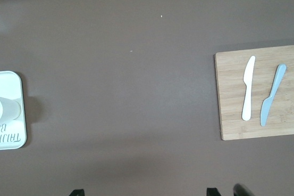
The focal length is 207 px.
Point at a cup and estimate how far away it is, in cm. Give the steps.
Pixel: (1, 110)
Edges: (4, 98), (4, 122)
Size in the image = 122 - 98 = 24 px
Physical size ~ 6.3 cm
Distance = focal length * physical size / size in the image = 207 * 6.3 / 24 = 54.3 cm
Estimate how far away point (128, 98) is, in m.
0.57
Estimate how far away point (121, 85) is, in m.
0.57
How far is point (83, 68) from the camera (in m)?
0.58
